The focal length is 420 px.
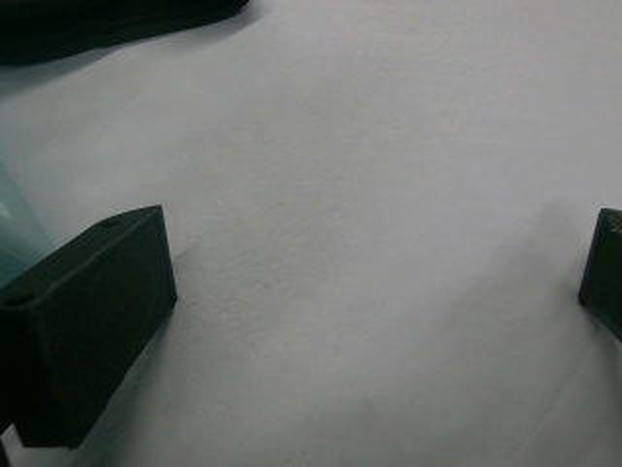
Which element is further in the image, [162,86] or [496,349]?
[162,86]

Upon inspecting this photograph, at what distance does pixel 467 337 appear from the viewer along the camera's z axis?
9.1 centimetres

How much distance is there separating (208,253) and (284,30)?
0.07 meters

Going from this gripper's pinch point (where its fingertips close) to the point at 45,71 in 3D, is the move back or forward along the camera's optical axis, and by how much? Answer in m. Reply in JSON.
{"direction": "forward", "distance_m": 0.019}

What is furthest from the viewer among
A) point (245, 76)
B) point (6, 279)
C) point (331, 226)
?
point (245, 76)

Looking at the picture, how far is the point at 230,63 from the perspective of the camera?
12.7 cm

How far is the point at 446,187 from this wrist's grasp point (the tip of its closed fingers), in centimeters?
2.1

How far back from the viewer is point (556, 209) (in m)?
0.10

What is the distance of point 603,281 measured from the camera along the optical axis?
0.07 meters

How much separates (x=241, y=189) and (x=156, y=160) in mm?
25

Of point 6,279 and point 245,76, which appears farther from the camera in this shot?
point 245,76

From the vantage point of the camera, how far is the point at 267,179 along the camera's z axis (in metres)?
0.11

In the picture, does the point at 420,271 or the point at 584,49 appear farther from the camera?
the point at 584,49

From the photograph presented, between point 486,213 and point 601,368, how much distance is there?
0.141ft

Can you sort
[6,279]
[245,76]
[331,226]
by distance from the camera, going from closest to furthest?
1. [6,279]
2. [331,226]
3. [245,76]

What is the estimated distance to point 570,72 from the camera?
120 millimetres

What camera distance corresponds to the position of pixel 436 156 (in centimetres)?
11.0

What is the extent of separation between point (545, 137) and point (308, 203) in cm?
6.8

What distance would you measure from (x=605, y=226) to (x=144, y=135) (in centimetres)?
11.2

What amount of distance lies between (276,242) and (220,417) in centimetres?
4.0

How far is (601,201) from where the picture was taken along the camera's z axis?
103mm

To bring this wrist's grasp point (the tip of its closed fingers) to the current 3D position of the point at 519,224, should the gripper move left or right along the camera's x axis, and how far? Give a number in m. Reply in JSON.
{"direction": "right", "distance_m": 0.032}

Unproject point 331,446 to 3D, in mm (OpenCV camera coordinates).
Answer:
(4, 43, 84)

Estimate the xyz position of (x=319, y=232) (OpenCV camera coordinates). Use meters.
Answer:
(0.002, 0.000, 0.103)

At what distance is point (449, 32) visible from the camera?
128mm

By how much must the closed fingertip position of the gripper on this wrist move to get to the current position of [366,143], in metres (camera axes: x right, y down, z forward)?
(-0.005, -0.026, 0.003)

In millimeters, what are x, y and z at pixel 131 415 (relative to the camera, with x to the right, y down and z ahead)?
(-37, 37, 90)
